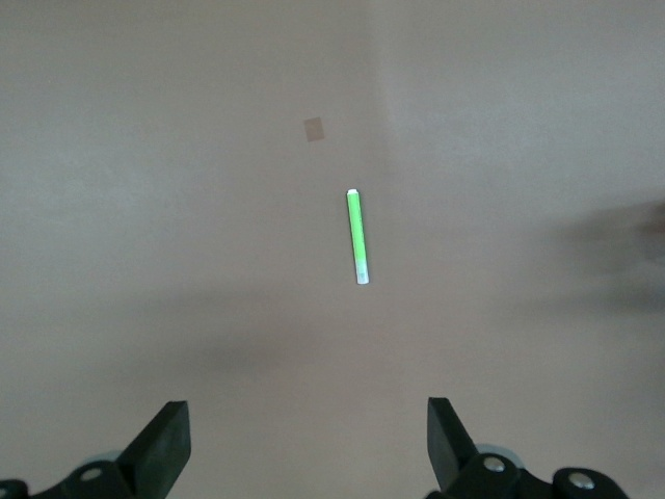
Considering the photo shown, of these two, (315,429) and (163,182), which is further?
(315,429)

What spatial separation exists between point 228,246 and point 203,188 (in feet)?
0.291

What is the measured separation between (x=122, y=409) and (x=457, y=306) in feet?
1.725

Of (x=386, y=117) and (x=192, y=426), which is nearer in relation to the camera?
(x=386, y=117)

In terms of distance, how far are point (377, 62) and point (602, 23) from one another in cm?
29.8

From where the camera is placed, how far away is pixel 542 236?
562mm

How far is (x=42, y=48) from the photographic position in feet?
1.796

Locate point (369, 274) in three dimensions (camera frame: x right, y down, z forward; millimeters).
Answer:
(48, 30, 574)

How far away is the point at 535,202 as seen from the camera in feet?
1.826

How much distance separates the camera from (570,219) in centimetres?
55.8

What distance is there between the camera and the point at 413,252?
56.9 centimetres

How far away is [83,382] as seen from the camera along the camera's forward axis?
604 mm

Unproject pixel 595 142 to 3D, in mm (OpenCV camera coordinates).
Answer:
(355, -152, 545)

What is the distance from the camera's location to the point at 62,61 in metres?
0.549

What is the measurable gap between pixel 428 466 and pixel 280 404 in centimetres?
24.3

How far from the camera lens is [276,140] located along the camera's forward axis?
21.90 inches

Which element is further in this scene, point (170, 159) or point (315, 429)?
point (315, 429)

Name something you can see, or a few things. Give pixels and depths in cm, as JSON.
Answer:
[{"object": "green pen", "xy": [356, 236], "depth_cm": 56.7}]
